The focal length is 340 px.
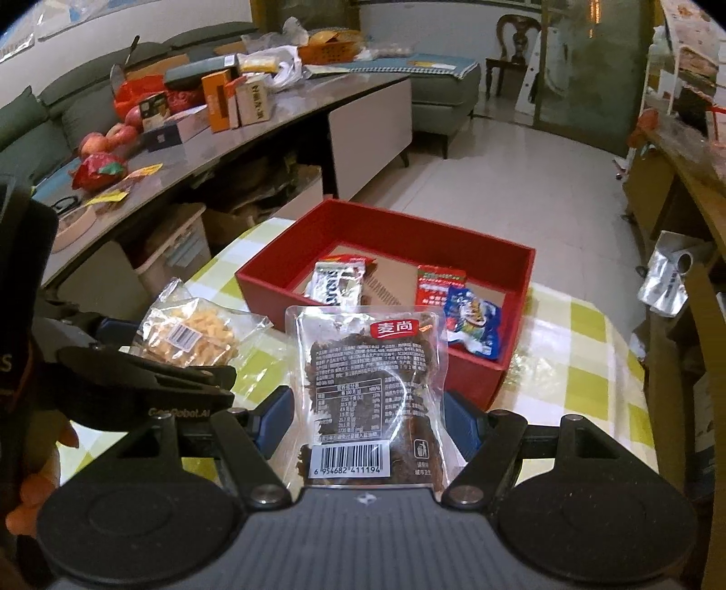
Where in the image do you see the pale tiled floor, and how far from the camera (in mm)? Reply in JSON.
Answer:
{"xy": [521, 172], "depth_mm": 1246}

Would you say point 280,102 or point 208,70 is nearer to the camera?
point 208,70

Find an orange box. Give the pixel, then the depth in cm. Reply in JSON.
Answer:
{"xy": [216, 101], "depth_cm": 52.3}

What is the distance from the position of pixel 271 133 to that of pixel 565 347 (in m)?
0.588

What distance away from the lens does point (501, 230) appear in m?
0.948

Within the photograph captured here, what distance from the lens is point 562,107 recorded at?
163.5cm

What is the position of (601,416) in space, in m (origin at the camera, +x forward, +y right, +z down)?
(0.268, 0.235, 0.100)

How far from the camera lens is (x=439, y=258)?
417 millimetres

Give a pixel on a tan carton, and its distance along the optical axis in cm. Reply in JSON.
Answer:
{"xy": [254, 103], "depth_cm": 54.2}

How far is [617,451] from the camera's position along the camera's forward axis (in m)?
0.061

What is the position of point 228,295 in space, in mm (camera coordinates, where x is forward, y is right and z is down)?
(421, -180, -28)

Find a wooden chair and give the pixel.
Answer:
(512, 33)

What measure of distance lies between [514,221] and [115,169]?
3.510 feet

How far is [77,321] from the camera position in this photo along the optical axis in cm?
14.8

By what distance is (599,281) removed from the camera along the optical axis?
2.555 ft

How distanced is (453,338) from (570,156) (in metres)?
1.766

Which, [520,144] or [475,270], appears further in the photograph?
[520,144]

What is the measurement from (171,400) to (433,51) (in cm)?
368.0

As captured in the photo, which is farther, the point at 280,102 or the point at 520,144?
the point at 520,144

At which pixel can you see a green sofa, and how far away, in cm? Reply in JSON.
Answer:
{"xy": [447, 84], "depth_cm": 104.8}

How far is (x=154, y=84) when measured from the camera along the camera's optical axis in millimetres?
682

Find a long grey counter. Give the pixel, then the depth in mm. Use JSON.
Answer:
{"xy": [290, 118], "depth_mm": 574}

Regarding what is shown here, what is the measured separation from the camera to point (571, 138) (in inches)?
67.06
